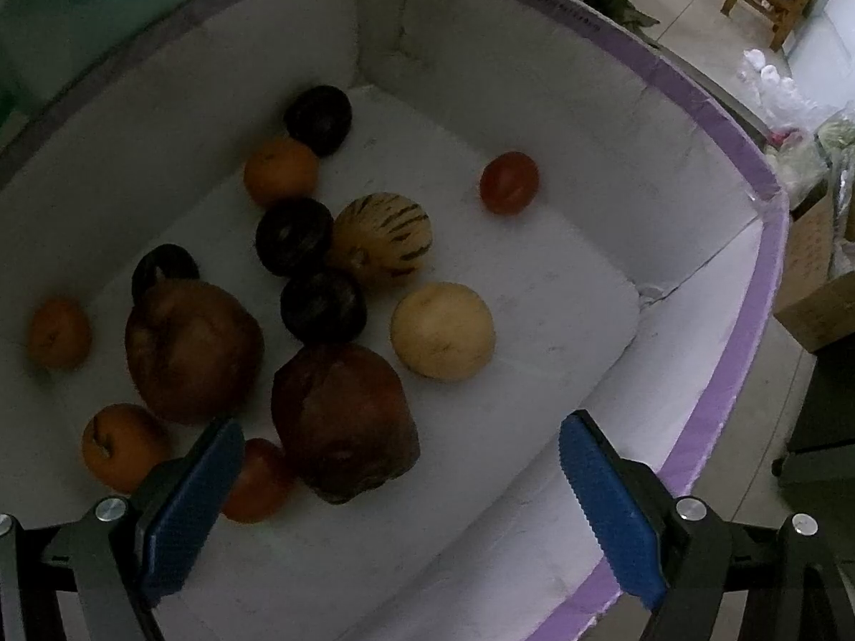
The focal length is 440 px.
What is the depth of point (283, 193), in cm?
22.2
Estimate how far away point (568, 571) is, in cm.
9.6
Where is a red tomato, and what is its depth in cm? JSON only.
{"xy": [509, 183], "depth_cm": 22.0}
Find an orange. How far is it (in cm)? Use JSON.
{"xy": [59, 332], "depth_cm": 18.7}
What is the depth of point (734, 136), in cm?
12.4
